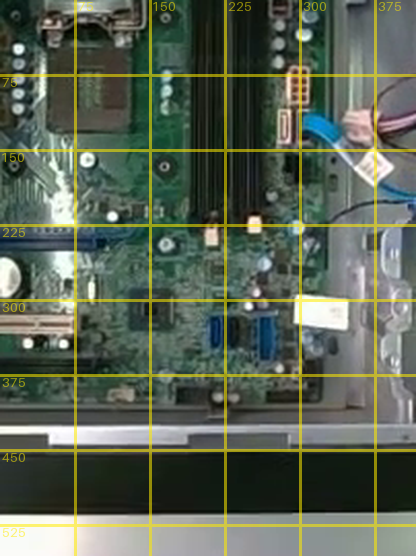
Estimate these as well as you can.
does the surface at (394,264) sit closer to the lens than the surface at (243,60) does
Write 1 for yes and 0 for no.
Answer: 1
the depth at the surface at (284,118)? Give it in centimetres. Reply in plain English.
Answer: Around 40 centimetres.
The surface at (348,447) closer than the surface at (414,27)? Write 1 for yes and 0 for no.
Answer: 1
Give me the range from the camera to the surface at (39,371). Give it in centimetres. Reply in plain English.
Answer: 42 centimetres, roughly.
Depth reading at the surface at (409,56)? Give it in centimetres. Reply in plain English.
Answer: Roughly 41 centimetres from the viewpoint.
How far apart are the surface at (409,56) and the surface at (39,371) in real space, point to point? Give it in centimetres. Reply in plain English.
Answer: Close to 25 centimetres.
